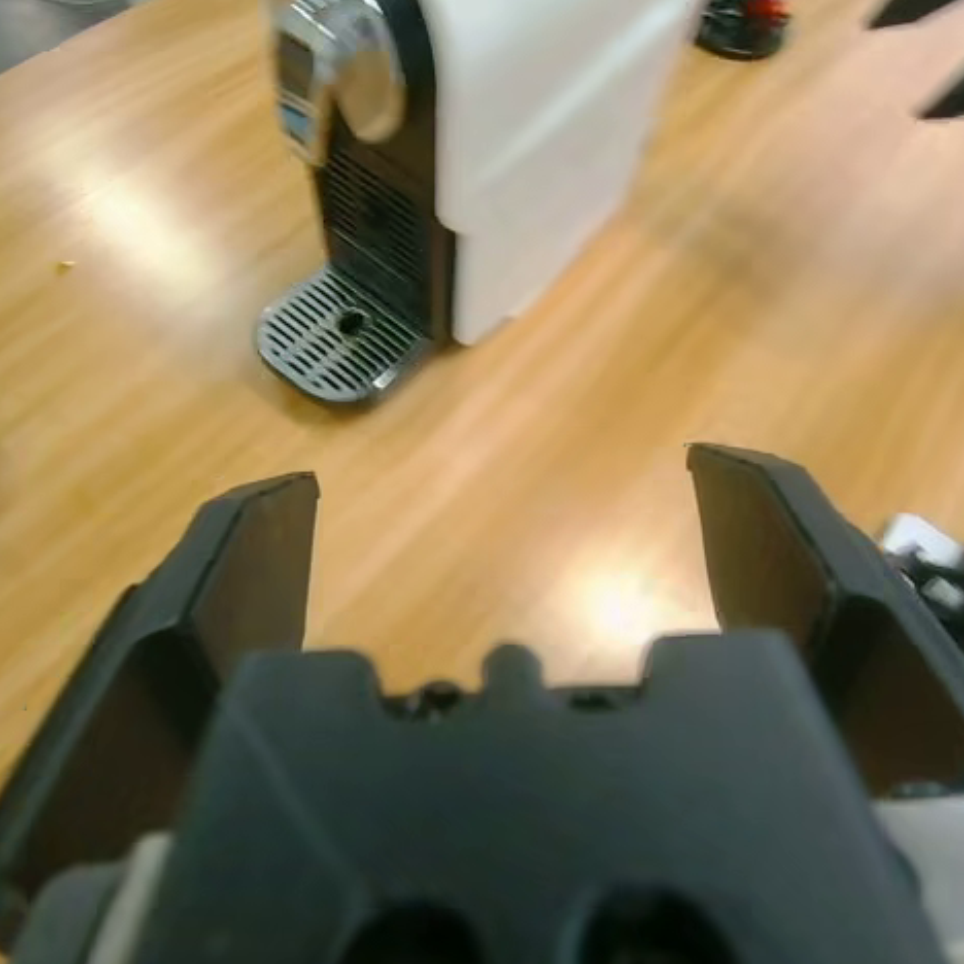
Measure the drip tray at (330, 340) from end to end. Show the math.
Real size ~ 8.4 cm
Edge pixels: (281, 300), (392, 386)
Apparent size = sqrt((392 - 281)**2 + (386 - 300)**2) = 140 px
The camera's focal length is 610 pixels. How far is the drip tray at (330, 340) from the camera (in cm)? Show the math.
Depth = focal length * real size / apparent size = 610 * 8.4 / 140 = 36.6 cm
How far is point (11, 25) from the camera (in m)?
1.53
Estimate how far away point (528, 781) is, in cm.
4.7
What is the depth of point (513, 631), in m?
0.32
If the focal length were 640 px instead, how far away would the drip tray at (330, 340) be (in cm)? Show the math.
Depth = focal length * real size / apparent size = 640 * 8.4 / 140 = 38.4 cm
